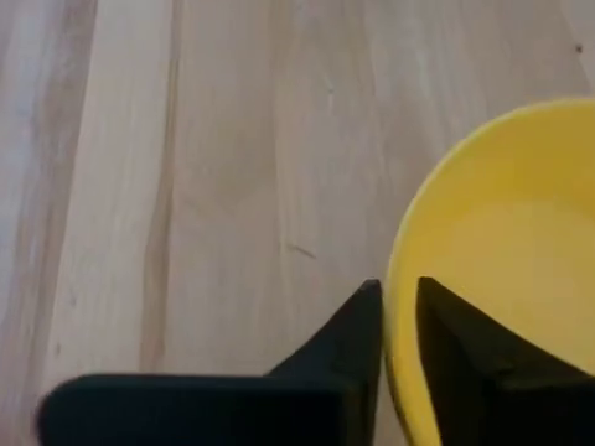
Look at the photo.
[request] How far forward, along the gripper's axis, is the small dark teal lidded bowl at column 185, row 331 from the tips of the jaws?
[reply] I'd need a view that shows the small dark teal lidded bowl, and this one doesn't.
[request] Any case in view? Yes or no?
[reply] no
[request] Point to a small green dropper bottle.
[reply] This image doesn't seem to have a small green dropper bottle in it.
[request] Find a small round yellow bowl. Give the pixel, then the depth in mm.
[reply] column 565, row 262, 135 mm
